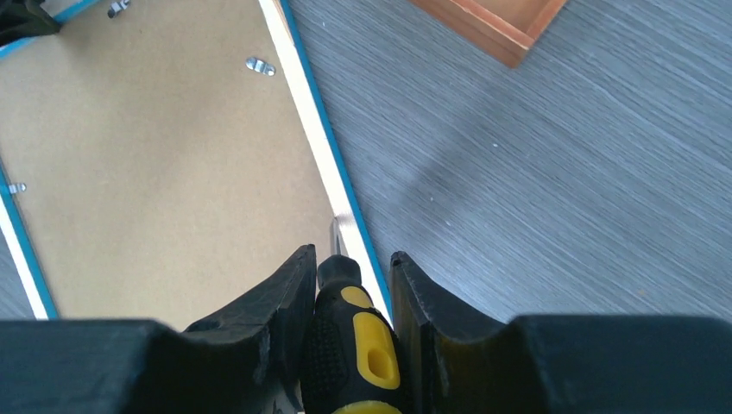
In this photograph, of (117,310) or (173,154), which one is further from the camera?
(117,310)

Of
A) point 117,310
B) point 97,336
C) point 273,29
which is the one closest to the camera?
point 97,336

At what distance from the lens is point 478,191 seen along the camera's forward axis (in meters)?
0.265

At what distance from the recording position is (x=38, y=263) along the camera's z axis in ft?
1.215

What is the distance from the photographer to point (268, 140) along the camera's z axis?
0.297 m

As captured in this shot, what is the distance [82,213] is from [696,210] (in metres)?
0.490

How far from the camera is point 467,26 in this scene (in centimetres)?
23.1

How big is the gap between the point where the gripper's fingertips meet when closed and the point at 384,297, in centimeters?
14.7

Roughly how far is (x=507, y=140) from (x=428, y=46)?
0.281 feet

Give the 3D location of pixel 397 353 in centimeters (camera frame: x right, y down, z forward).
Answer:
(1.0, 4.0, 10.4)

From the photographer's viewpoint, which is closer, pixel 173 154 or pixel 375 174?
pixel 375 174

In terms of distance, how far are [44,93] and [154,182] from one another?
0.466ft

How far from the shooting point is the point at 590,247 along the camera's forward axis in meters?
0.253

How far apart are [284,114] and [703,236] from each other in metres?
0.300

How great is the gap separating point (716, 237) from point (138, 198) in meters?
0.436

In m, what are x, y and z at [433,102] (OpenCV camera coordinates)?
(0.051, -0.078, 0.264)

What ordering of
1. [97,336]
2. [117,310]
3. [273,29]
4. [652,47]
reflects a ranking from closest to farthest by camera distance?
[97,336]
[652,47]
[273,29]
[117,310]

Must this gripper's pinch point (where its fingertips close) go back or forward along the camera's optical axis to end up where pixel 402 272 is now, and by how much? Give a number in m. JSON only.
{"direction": "back", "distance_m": 0.034}

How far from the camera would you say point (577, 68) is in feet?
0.791

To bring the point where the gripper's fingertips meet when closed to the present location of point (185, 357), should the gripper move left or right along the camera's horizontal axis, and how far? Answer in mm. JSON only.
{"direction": "left", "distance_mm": 18}

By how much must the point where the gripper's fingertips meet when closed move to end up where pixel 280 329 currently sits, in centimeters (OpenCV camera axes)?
(-1.5, 0.8, -6.8)

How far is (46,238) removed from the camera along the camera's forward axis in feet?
1.192

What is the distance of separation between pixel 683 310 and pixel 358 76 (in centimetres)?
27.4

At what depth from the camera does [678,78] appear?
229 millimetres

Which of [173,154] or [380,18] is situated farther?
[173,154]

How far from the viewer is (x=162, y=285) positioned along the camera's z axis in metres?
0.332

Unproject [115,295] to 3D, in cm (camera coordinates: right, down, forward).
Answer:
(-23.2, 7.9, 34.8)
